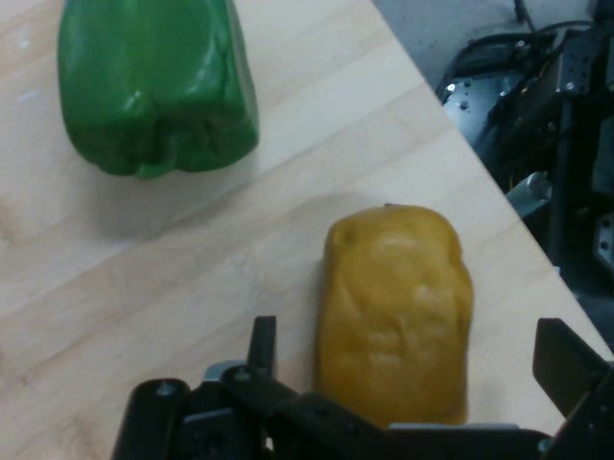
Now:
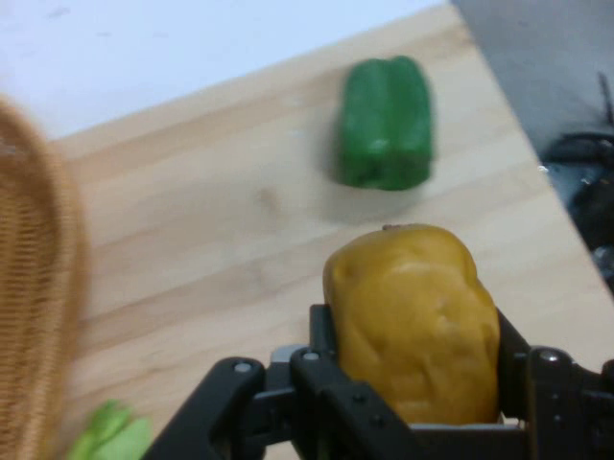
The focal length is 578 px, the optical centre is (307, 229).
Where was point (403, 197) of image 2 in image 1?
[226, 179]
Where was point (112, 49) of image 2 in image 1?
out of view
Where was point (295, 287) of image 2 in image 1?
[60, 364]
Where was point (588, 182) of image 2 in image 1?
[506, 95]
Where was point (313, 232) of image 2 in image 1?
[79, 263]
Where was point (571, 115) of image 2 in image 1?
[475, 17]
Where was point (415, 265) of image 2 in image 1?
moved
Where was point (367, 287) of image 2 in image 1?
moved
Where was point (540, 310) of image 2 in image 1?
hidden
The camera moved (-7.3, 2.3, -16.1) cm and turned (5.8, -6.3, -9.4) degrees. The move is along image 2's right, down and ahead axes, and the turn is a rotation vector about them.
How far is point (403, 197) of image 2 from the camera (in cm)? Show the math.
Same point in image 1: (226, 179)
Lens distortion: small
Without the rotation = (226, 179) rotated by (-5.8, 6.3, 9.4) degrees = (294, 230)
Disparity in x = 294 - 403 = -109 px
Pixels from centre = 294 - 307 = -13 px
Depth = (focal length × move right - pixels from centre × move ahead) / disparity = (578 × (-7.3) - (-13) × (-16.1)) / (-109) = (-4219.4 - 209.3) / (-109) = -4428.7 / (-109) = 40.6 cm
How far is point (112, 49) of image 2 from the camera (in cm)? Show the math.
Same point in image 1: out of view, so can't triangulate
Estimated depth ≈ 45.4 cm
